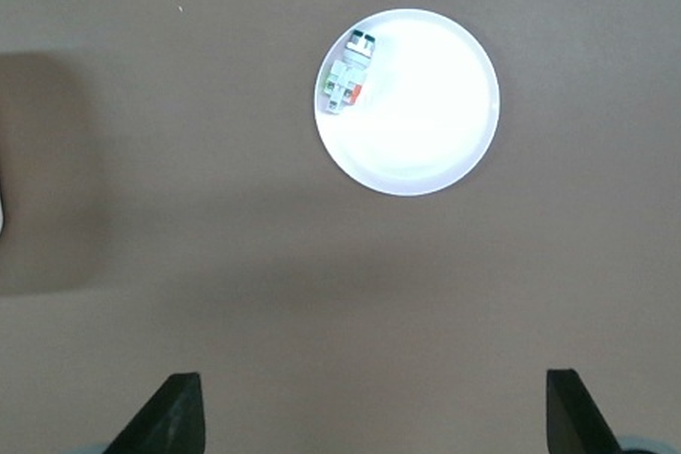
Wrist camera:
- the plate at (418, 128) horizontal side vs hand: Right.
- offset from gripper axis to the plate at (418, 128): Right: 0.02 meters / up: 0.05 meters.
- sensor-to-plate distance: 0.60 meters.
